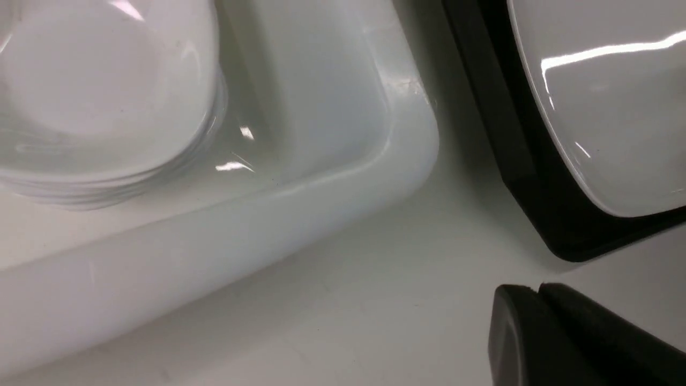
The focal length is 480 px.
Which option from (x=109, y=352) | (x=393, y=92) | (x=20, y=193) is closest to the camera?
(x=393, y=92)

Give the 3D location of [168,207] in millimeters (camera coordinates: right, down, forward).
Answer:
(-106, 5, 291)

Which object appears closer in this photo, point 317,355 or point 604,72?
point 317,355

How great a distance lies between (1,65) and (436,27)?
276 mm

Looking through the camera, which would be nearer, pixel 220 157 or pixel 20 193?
pixel 20 193

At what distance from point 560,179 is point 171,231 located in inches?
11.14

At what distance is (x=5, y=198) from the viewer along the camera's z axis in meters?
0.270

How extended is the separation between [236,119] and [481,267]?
0.642 ft

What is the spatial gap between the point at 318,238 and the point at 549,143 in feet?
0.786

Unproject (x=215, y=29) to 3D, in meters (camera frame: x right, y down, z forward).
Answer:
(-0.064, -0.084, 0.240)

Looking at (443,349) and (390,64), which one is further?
(443,349)

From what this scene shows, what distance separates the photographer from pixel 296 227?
16.6 cm

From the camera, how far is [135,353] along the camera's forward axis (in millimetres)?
276

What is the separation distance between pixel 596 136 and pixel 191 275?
1.077ft

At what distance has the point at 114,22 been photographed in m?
0.251

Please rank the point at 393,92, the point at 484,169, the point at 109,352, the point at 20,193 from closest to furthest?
the point at 393,92 < the point at 20,193 < the point at 109,352 < the point at 484,169

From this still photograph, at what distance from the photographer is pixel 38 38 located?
24.1cm

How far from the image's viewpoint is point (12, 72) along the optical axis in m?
0.235

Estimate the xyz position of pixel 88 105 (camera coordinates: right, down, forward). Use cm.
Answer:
(-12.8, -4.6, 24.2)

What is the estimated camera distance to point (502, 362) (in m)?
0.109

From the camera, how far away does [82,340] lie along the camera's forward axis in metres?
0.144

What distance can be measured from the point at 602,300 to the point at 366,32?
289 mm

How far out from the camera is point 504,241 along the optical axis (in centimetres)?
34.9
